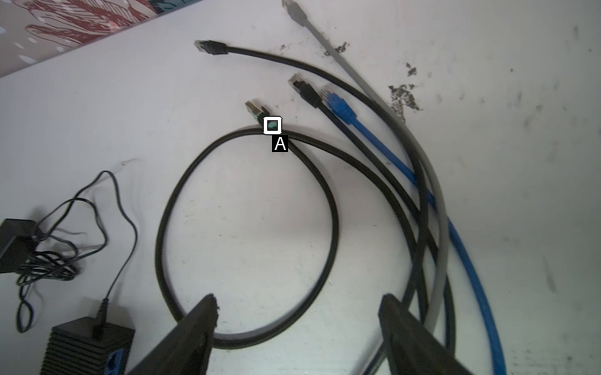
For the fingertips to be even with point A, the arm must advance 15 cm.
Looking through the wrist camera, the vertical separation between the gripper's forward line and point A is 4 cm up.
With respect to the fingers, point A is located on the left.
